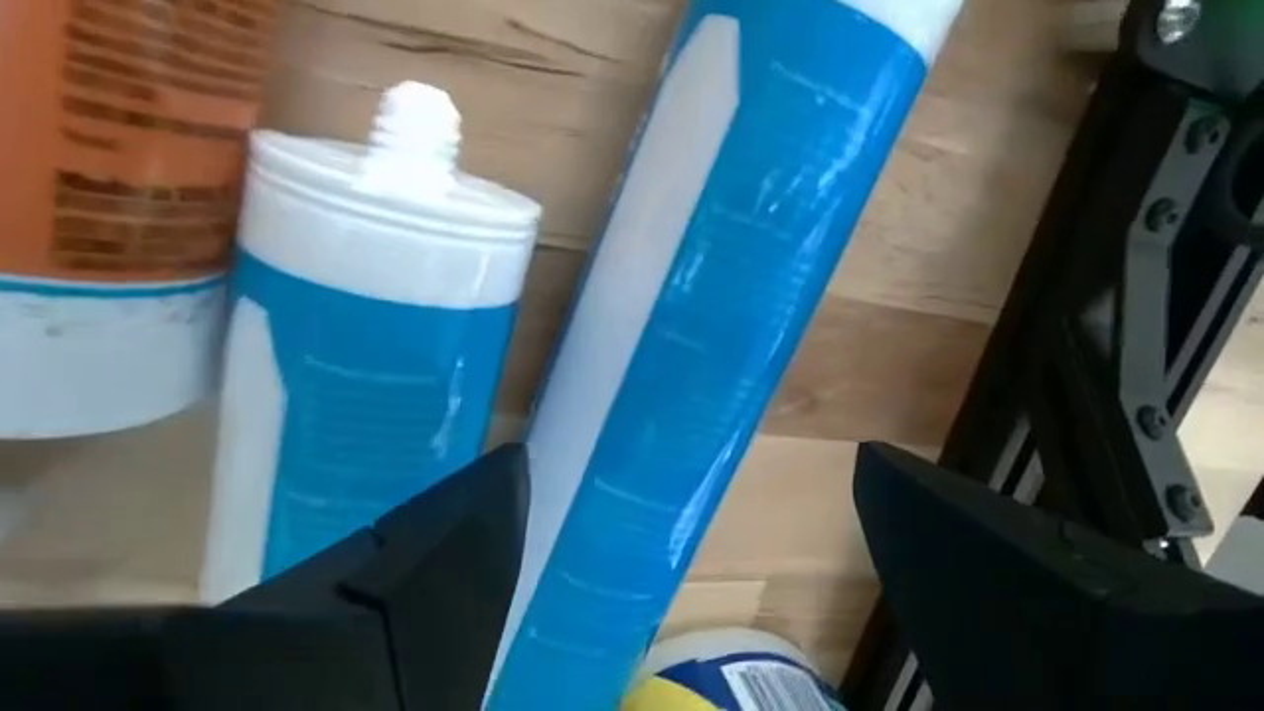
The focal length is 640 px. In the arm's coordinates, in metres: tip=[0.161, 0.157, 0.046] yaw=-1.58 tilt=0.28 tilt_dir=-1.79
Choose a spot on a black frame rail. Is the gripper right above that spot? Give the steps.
Black frame rail: at (1126, 336)
Going straight down, the gripper lands at: (682, 421)
Error right in the image ≈ 0.123 m
Error up in the image ≈ 0.000 m
Image right, in the arm's axes = (cos(yaw), sin(yaw)) = (cos(-1.58), sin(-1.58)) = (-0.009, -1.000)
Image up, in the arm's axes = (-sin(yaw), cos(yaw)) = (1.000, -0.009)
Move = error right · image right + error up · image up = 0.123 · (-0.009, -1.000) + 0.000 · (1.000, -0.009) = (-0.001, -0.123) m
New position = tip + move = (0.161, 0.157) + (-0.001, -0.123) = (0.160, 0.034) m
Distance to move = √((-0.001)² + (-0.123)²) = 0.123 m
Lined up (within 0.02 m)? 0.123 ≥ 0.02, so no
